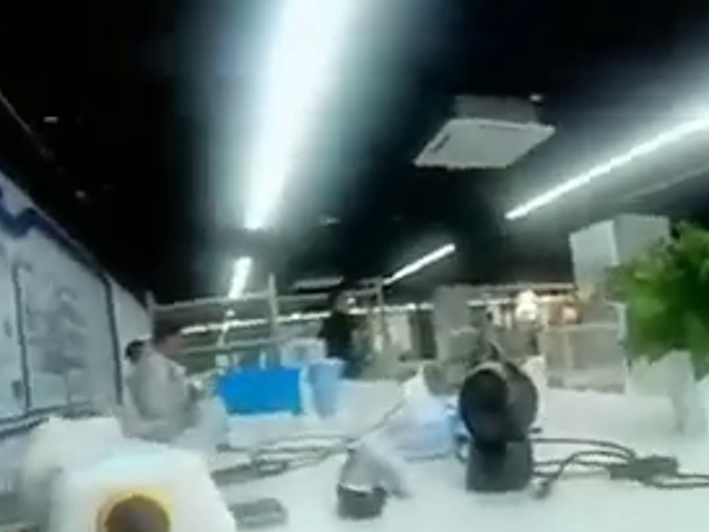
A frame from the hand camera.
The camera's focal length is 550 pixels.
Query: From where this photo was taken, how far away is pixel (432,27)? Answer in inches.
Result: 115.6 inches
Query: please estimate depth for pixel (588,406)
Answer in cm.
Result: 124.3 centimeters
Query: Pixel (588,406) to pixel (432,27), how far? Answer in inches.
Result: 93.6 inches
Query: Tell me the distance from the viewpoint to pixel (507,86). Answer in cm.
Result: 359.4 centimeters
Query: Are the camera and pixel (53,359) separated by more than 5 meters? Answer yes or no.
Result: No
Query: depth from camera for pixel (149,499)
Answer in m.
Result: 0.166 meters
